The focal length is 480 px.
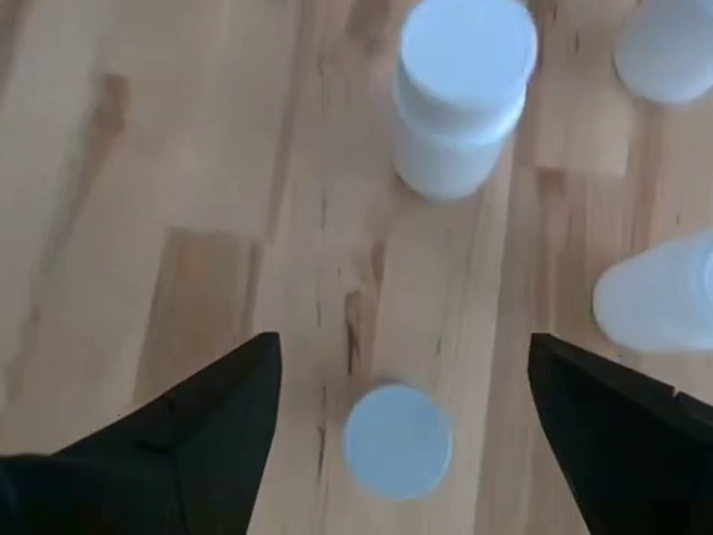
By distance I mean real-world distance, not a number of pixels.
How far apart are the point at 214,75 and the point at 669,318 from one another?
189mm

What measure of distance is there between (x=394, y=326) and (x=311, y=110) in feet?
0.307

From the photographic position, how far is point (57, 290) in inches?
7.43

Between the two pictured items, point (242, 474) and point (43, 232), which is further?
point (43, 232)

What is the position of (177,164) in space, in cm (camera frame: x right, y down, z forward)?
(-7.3, -4.2, 19.6)

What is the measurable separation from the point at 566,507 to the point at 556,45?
176 millimetres

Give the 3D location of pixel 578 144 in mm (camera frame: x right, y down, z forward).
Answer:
(86, -48, 185)

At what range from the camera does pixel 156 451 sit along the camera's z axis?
0.193 ft

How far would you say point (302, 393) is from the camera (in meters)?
0.174

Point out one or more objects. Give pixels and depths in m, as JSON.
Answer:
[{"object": "small blue-capped bottle", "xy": [397, 440], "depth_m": 0.113}]

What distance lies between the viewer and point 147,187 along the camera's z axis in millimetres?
195

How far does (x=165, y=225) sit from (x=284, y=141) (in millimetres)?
58

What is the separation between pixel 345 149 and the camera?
0.629 feet

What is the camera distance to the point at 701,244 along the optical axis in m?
0.120

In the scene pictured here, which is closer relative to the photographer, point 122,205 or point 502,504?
point 502,504

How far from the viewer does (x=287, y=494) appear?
0.550ft

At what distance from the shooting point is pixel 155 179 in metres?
0.195
